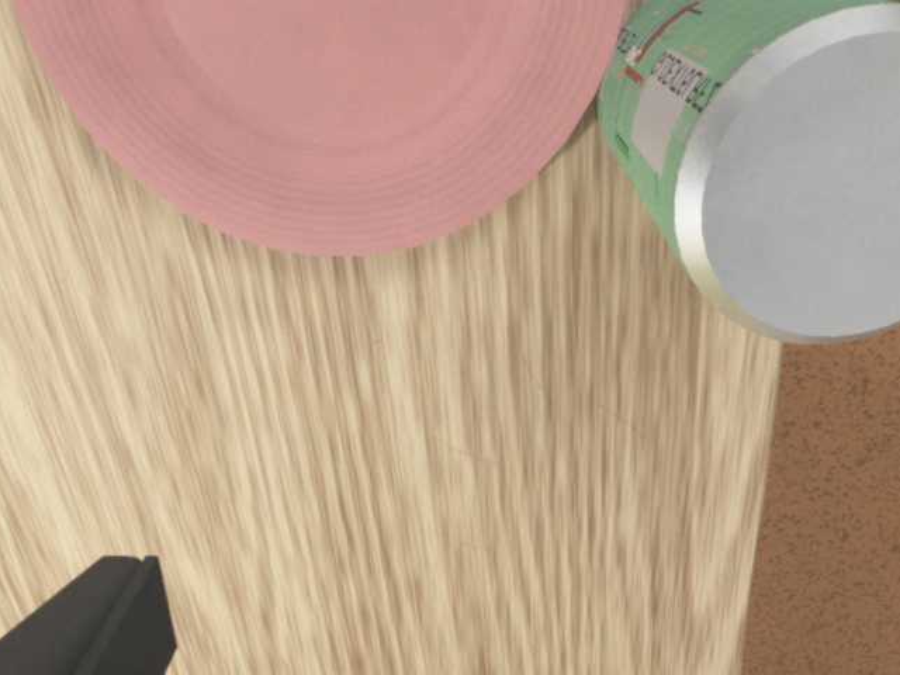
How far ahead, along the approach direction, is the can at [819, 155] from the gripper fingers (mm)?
The can at [819, 155] is 67 millimeters ahead.

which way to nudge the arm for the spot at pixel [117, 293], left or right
Hmm, left.

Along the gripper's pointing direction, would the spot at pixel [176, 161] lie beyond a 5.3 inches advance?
Yes

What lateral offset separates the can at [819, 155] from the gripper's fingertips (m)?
Close to 0.049 meters to the right.

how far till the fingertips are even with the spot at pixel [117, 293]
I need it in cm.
It's 18.6 centimeters.

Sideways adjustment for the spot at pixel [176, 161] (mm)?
115 millimeters to the left, roughly.

